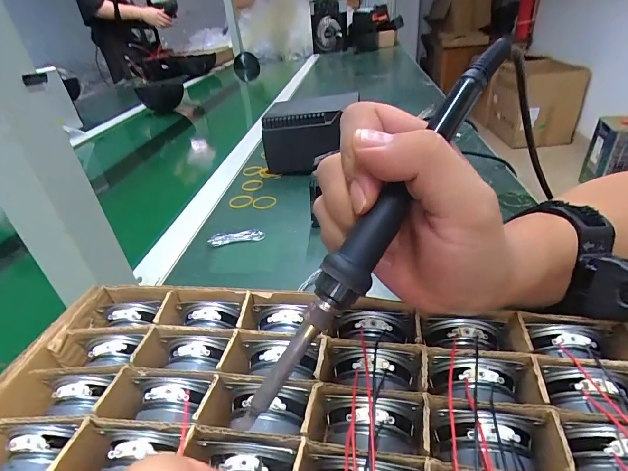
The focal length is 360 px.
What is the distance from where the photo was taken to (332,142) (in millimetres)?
518

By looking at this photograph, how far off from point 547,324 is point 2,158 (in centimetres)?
33.6

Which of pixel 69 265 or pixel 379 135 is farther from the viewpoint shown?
pixel 69 265

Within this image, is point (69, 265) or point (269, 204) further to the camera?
point (269, 204)

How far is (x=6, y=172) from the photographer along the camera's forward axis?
8.73 inches

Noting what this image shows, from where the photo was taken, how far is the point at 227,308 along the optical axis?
0.797 ft

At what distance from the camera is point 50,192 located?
0.230 metres

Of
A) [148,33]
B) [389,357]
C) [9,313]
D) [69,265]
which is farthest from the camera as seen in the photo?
[148,33]

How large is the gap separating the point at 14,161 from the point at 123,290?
4.10 inches

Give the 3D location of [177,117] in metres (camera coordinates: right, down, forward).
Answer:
(-0.381, -0.328, 1.004)

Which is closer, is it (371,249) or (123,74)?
(371,249)

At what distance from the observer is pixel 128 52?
1.459 m

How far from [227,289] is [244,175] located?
1.073ft

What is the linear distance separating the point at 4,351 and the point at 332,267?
1.556 feet

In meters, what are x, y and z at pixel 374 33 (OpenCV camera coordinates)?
(0.281, -0.930, 1.655)

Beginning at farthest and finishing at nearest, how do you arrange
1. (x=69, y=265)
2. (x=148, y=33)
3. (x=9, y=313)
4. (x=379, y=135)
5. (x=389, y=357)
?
(x=148, y=33), (x=9, y=313), (x=69, y=265), (x=389, y=357), (x=379, y=135)

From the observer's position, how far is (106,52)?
1.544 meters

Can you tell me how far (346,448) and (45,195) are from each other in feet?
0.763

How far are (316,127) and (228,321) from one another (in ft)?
1.092

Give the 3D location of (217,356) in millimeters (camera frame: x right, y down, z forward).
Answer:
(-59, 74, 220)

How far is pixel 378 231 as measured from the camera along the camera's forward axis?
156 millimetres

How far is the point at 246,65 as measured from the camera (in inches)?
55.63

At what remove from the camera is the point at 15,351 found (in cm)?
42.2
